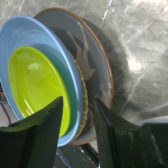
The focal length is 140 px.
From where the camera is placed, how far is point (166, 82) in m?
0.14

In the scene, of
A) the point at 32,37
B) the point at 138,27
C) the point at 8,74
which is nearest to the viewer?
the point at 138,27

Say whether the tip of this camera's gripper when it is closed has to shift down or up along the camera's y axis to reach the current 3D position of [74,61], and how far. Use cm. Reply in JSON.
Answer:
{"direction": "up", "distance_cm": 4.6}

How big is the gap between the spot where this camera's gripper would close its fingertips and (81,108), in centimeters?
1.7

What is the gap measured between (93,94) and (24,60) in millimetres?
119

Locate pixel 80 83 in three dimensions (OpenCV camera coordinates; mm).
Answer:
(-5, -1, 153)

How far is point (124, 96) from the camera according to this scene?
173 millimetres

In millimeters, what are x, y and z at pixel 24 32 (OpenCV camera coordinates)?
(-88, -77, 200)

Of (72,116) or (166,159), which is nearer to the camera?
(166,159)

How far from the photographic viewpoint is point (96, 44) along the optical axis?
6.18 inches

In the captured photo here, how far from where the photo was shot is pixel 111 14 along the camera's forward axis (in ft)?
0.53

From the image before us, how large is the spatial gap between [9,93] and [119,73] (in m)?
0.22

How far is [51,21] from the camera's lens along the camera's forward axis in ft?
0.65

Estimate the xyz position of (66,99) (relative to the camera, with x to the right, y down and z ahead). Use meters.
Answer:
(-0.021, 0.019, 0.168)

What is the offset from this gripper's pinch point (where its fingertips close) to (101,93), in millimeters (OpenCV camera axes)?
(29, -5, 26)

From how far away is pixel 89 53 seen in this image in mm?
175

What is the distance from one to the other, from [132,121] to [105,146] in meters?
0.12

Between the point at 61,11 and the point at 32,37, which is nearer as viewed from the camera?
the point at 61,11

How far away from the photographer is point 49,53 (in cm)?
18.4

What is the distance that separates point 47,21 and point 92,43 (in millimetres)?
89

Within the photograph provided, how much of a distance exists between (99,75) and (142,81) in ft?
0.16

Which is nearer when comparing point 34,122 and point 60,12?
point 34,122

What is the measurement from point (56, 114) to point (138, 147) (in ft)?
0.27

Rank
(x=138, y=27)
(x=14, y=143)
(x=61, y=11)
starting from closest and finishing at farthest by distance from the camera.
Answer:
(x=14, y=143) < (x=138, y=27) < (x=61, y=11)

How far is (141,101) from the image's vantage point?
16.1 cm

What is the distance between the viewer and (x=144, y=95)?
157mm

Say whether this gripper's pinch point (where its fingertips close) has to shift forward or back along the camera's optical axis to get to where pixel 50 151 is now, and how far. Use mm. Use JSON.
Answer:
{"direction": "back", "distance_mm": 57}
